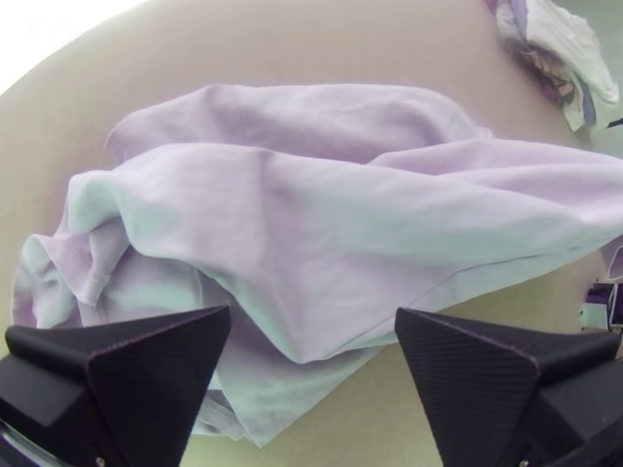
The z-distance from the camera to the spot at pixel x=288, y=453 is 213 mm.
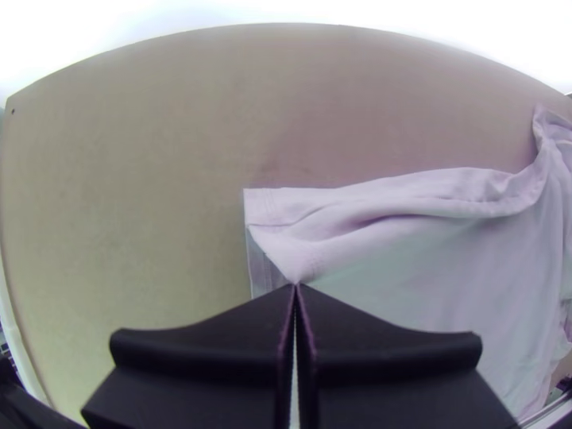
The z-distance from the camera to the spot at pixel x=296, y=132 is 220 mm.
